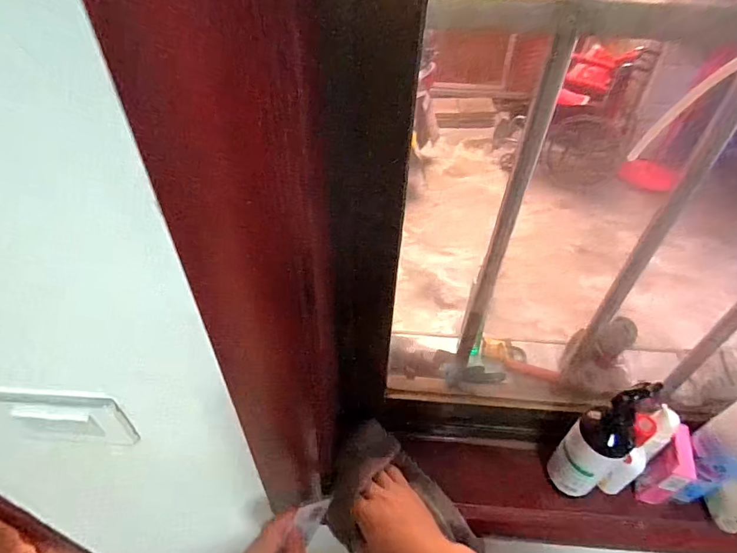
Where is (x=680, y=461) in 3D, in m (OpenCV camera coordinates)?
(0.343, 0.204, 0.480)

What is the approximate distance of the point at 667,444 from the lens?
491 millimetres

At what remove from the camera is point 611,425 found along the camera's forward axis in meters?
0.46

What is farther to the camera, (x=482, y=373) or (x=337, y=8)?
(x=482, y=373)

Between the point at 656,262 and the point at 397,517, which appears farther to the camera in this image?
the point at 656,262

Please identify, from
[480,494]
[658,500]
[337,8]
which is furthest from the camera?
[480,494]

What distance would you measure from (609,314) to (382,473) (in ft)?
1.05

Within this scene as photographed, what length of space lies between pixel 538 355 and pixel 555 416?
3.046 ft

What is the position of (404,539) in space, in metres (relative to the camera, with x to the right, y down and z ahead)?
(0.038, 0.277, 0.459)

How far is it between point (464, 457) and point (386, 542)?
200mm

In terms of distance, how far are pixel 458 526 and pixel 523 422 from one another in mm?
147

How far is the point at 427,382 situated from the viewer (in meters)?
0.64

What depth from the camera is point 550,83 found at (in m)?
0.33

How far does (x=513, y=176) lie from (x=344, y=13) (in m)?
0.22

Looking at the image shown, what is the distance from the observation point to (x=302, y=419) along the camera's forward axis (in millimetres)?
458

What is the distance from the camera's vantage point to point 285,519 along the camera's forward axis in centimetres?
42.0

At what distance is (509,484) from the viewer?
0.59m

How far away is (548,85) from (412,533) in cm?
44.9

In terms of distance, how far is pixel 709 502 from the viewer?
1.731 feet

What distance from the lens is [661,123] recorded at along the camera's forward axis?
45.6 centimetres

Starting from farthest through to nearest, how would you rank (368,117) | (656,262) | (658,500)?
(656,262) > (658,500) > (368,117)

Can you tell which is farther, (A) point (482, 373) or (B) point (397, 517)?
(A) point (482, 373)

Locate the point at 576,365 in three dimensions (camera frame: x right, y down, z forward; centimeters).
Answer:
(26.3, 11.3, 55.1)
